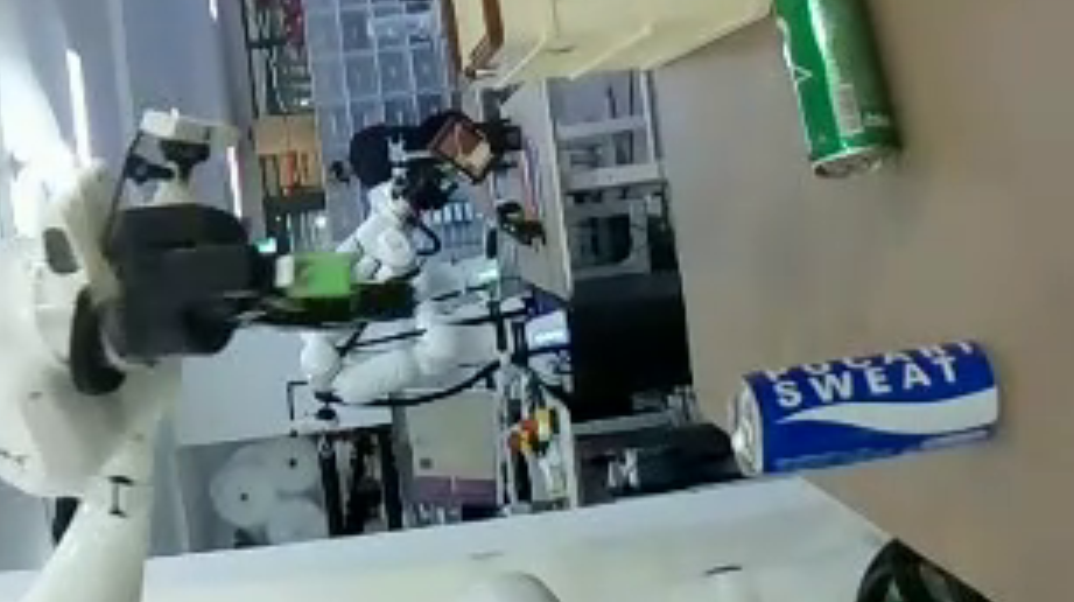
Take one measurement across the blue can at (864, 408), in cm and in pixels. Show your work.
Actual size: about 4.6 cm
Edge pixels: (857, 360), (872, 457)
Size in the image = sqrt((872 - 857)^2 + (457 - 360)^2) = 98 px
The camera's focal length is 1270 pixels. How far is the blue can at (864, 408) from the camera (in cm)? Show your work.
Distance from the camera = focal length * actual size / size in the image = 1270 * 4.6 / 98 = 59.6 cm
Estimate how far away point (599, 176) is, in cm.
360.4
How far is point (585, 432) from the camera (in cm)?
359.1
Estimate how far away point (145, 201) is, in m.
0.778
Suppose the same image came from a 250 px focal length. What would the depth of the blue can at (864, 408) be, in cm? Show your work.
Distance from the camera = focal length * actual size / size in the image = 250 * 4.6 / 98 = 11.7 cm
